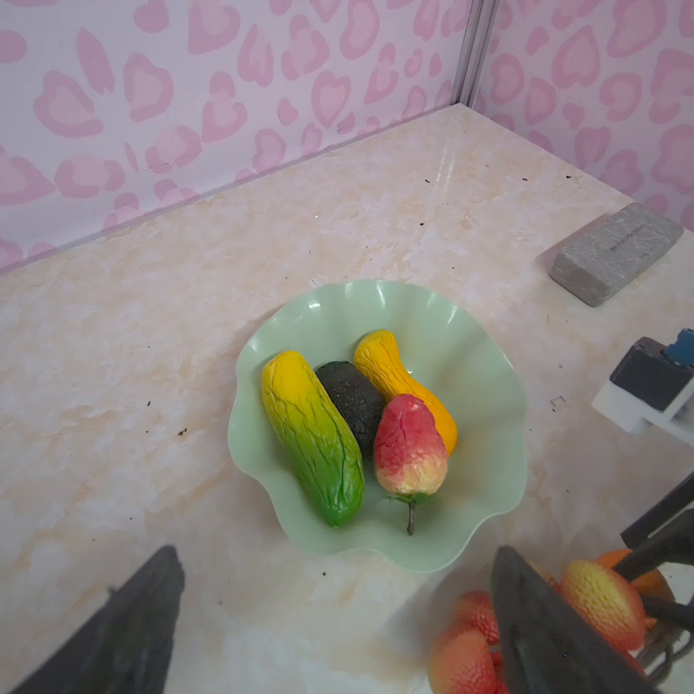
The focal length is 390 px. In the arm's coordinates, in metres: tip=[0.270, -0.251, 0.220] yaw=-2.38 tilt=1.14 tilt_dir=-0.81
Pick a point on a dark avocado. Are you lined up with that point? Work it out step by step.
Dark avocado: at (356, 398)
Where the gripper would land if it went straight down: (326, 640)
Offset right in the image ≈ 0.023 m
Offset up in the image ≈ 0.143 m
Image right, in the arm's axes = (cos(yaw), sin(yaw)) = (cos(-2.38), sin(-2.38)) = (-0.724, -0.690)
Image up, in the arm's axes = (-sin(yaw), cos(yaw)) = (0.690, -0.724)
Move = offset right * image right + offset up * image up = 0.023 * (-0.724, -0.690) + 0.143 * (0.690, -0.724) = (0.082, -0.119) m
New position = tip + move = (0.270, -0.251) + (0.082, -0.119) = (0.352, -0.370) m
Length of the move = sqrt(0.082^2 + (-0.119)^2) = 0.145 m
Lined up (within 0.02 m)? 0.145 >= 0.02, so no
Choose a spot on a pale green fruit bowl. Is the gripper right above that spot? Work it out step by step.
Pale green fruit bowl: at (453, 357)
Where the gripper would land if it went straight down: (326, 640)
Offset right in the image ≈ 0.112 m
Offset up in the image ≈ 0.190 m
Image right, in the arm's axes = (cos(yaw), sin(yaw)) = (cos(-2.38), sin(-2.38)) = (-0.724, -0.690)
Image up, in the arm's axes = (-sin(yaw), cos(yaw)) = (0.690, -0.724)
Move = offset right * image right + offset up * image up = 0.112 * (-0.724, -0.690) + 0.190 * (0.690, -0.724) = (0.050, -0.215) m
New position = tip + move = (0.270, -0.251) + (0.050, -0.215) = (0.320, -0.466) m
Length of the move = sqrt(0.050^2 + (-0.215)^2) = 0.221 m
Lined up (within 0.02 m)? 0.221 >= 0.02, so no
